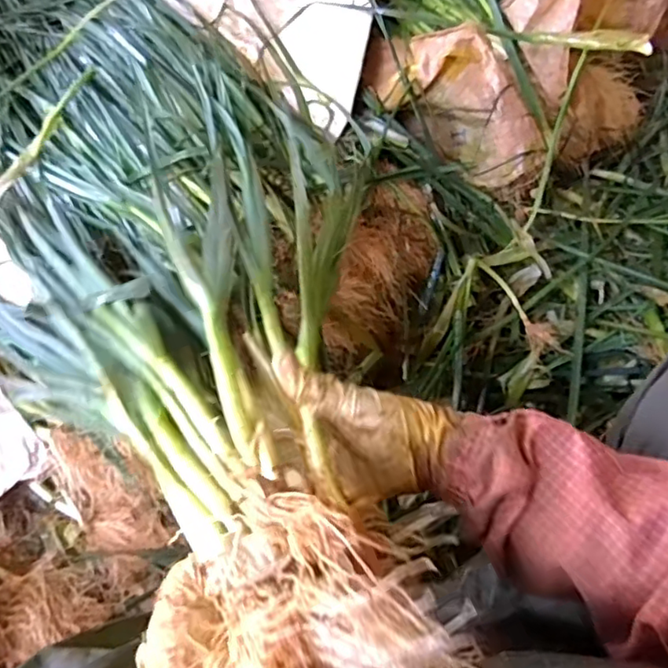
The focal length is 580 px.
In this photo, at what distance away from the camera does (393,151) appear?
76.9cm

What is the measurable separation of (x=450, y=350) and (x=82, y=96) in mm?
637

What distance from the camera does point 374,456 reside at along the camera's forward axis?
15.37 inches

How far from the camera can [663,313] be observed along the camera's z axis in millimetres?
720

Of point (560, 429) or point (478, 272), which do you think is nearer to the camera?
point (560, 429)

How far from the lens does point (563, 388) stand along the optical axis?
769mm

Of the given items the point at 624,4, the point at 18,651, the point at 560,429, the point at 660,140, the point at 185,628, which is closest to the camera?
the point at 185,628

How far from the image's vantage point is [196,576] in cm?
30.8

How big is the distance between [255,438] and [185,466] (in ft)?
0.141

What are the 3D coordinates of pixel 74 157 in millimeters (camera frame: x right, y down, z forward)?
(-359, -247, 794)

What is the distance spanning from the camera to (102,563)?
2.334 feet

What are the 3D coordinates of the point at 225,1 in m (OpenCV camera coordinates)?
(-0.173, -0.535, 0.886)

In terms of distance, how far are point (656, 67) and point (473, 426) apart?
1.011m

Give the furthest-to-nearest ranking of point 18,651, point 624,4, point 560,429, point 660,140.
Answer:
point 660,140 > point 624,4 > point 18,651 > point 560,429

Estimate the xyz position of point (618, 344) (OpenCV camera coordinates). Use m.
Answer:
(0.374, 0.011, 0.759)

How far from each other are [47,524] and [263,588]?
0.518 metres

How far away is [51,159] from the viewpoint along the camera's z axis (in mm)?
805

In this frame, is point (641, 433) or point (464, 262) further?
point (464, 262)

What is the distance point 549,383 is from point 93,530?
0.586m

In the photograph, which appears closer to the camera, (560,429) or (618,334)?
(560,429)

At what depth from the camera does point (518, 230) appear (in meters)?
0.766

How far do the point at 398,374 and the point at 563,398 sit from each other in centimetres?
21.9

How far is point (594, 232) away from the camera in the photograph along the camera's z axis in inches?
31.09
